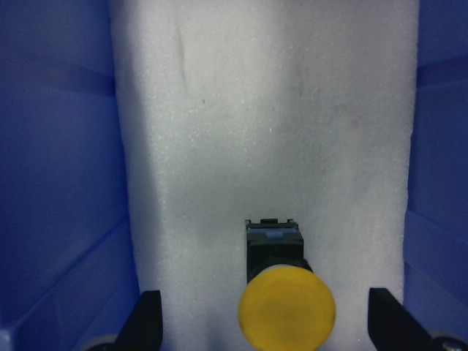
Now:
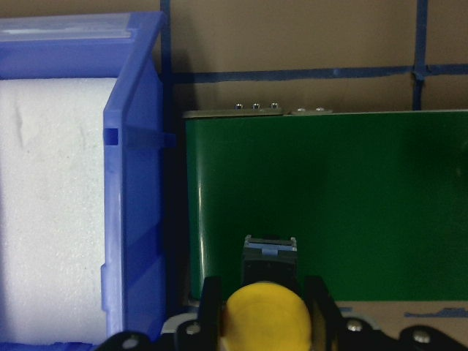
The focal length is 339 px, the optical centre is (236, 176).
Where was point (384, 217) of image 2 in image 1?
out of view
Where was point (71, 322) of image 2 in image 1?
out of view
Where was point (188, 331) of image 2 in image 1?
on the gripper
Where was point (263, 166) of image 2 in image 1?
out of view
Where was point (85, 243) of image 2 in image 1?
hidden
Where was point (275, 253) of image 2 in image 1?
moved
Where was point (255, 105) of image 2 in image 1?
out of view
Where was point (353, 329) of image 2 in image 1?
on the gripper
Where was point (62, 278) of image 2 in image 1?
hidden
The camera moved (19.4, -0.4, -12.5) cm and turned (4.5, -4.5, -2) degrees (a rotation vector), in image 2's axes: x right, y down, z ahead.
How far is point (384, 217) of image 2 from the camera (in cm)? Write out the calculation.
In image 1: out of view, so can't triangulate
Depth by eye ≈ 26.5 cm
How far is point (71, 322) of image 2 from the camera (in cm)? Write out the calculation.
In image 1: out of view, so can't triangulate
Depth by eye ≈ 33.0 cm
